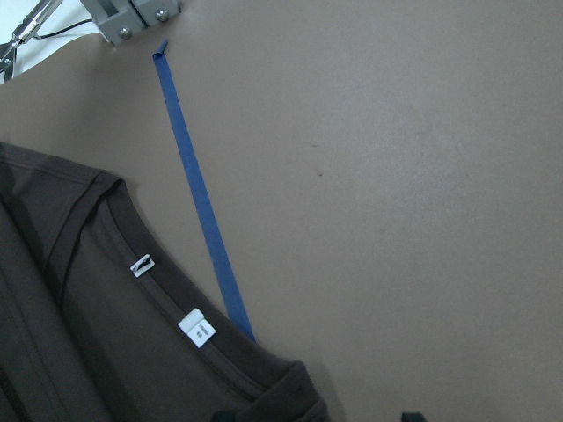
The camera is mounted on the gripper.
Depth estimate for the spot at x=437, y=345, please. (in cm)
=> Approximately 19.3cm
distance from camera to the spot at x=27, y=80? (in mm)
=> Approximately 349mm
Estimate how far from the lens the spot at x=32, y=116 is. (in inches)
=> Approximately 13.0in
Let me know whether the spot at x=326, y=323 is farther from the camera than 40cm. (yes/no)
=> No
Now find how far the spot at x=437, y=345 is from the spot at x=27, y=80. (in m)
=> Approximately 0.376m
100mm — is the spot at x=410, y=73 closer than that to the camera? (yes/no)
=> No
